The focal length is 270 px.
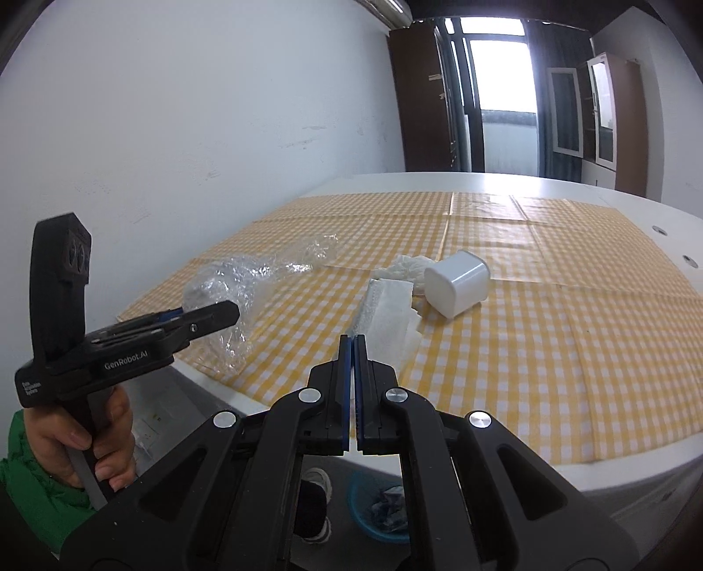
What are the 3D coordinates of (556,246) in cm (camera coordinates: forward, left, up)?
(40.3, -39.8, 6.1)

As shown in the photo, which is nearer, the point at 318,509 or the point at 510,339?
the point at 510,339

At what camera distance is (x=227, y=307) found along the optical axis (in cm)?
17.2

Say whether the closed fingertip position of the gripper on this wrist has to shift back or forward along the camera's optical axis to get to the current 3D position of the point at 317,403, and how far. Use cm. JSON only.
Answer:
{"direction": "back", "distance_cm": 5.3}

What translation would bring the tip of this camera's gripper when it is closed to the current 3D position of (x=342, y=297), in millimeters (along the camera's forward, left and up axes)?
(252, 10, 10)

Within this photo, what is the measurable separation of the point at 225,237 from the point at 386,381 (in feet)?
2.73

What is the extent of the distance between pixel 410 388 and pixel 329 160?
4.121 feet

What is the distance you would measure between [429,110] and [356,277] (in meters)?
2.28

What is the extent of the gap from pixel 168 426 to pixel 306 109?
1.36 meters

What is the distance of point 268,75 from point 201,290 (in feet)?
3.37

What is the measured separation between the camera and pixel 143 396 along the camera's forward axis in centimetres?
54.2

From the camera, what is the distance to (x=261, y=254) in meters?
0.57

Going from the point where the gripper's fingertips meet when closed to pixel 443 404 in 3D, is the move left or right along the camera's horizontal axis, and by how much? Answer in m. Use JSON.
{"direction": "right", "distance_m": 0.082}

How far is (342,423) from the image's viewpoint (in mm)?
72

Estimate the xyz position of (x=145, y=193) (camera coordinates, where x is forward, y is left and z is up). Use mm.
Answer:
(526, 524, 218)

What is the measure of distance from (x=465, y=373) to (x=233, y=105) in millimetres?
963

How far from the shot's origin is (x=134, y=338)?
100 millimetres

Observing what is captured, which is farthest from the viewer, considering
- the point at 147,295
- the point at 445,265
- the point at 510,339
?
the point at 147,295

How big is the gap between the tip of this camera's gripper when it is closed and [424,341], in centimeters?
17.6

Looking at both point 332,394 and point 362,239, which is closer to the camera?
point 332,394

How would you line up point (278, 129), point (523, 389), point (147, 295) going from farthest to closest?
1. point (278, 129)
2. point (147, 295)
3. point (523, 389)

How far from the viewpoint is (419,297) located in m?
0.35

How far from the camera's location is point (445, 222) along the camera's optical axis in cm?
57.3

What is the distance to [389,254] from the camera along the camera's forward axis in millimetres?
471

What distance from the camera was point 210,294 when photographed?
0.18m

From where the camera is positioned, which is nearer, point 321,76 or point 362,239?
point 362,239

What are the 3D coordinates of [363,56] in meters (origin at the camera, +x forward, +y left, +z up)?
(1.420, -0.102, 1.560)
